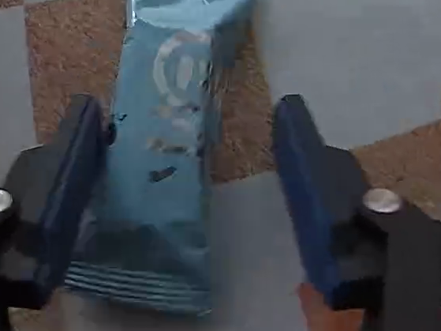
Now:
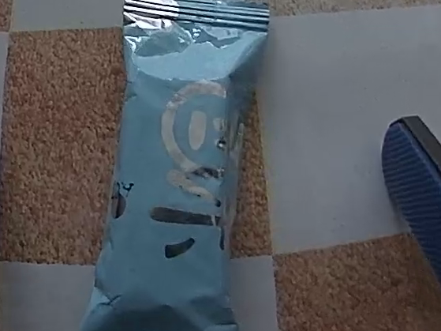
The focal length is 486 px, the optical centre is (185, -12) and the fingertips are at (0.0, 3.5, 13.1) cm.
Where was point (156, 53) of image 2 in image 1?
[154, 4]
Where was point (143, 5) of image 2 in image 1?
out of view
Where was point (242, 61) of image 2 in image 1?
[229, 14]
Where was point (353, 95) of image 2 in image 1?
[335, 23]
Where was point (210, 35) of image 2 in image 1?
out of view
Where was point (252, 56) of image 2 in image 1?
[239, 11]
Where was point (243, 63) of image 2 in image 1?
[229, 16]
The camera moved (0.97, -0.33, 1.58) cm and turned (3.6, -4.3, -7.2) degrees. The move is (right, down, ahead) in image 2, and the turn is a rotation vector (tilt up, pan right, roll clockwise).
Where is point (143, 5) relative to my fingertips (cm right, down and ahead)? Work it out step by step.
Match in image 1: out of view, so can't triangulate
Depth by eye ≈ 12.2 cm
Right of the camera = (x − centre x) × depth ÷ focal length = (143 − 185) × 12.2 ÷ 486 = -1.1 cm
Down from the camera = (y − centre y) × depth ÷ focal length = (5 − (-12)) × 12.2 ÷ 486 = 0.4 cm
From the fingertips = (right, down, depth) − fingertips = (-1.1, 0.4, 12.2) − (0.0, 3.5, 13.1) = (-1.1, -3.1, -0.9) cm
If I closed now, would that point be between the fingertips? no
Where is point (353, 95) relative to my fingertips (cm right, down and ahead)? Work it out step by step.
Match in image 1: (335, 23)
Lens distortion: too large to triangulate
Depth by eye ≈ 11.7 cm
Right of the camera ≈ 4.3 cm
Down from the camera ≈ 2.8 cm
From the fingertips = (right, down, depth) − fingertips = (4.3, 2.8, 11.7) − (0.0, 3.5, 13.1) = (4.3, -0.7, -1.4) cm
If I closed now, would that point be between the fingertips? maybe
